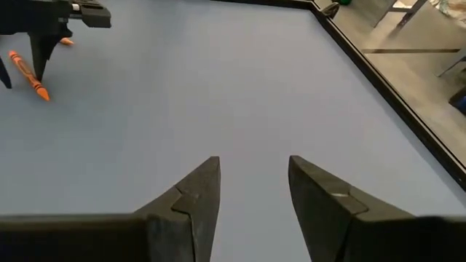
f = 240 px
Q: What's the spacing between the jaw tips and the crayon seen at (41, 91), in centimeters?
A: 29.0 centimeters
